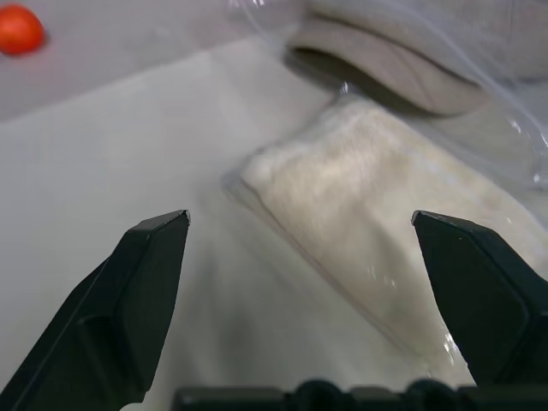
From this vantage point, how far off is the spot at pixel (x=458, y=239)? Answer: 3.2 inches
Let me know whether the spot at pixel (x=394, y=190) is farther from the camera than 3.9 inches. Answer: yep
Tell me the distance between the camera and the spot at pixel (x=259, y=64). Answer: 9.6 inches
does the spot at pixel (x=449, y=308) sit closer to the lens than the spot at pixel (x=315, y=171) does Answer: yep
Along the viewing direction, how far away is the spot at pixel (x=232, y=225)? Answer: 6.4 inches
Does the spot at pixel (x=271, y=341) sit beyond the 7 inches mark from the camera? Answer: nope
